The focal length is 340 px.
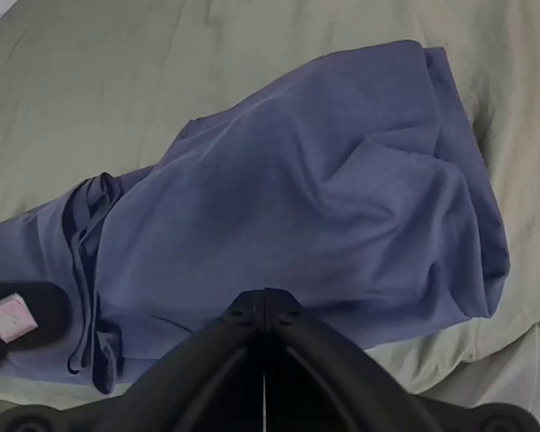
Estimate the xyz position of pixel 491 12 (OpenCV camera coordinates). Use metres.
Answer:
(0.166, -0.139, 0.181)

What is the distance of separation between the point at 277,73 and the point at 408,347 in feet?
0.642

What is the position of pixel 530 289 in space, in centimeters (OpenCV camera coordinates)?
(12.7, 4.2, 13.4)

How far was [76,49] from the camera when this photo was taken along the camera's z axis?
0.376 m

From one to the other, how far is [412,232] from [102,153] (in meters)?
0.255

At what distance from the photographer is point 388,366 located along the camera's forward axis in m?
0.153

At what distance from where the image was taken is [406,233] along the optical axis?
130mm

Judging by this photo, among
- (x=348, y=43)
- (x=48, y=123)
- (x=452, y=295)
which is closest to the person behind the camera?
(x=452, y=295)

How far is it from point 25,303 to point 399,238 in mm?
175

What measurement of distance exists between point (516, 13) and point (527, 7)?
0.047 ft

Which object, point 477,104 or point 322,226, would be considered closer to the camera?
point 322,226

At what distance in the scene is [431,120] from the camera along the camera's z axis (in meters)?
0.138

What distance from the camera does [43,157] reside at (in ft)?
1.017

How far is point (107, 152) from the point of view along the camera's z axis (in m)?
0.269

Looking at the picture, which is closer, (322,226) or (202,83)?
(322,226)

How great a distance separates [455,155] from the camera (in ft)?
0.442

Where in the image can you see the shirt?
(283, 203)

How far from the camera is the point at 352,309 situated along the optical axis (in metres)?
0.140
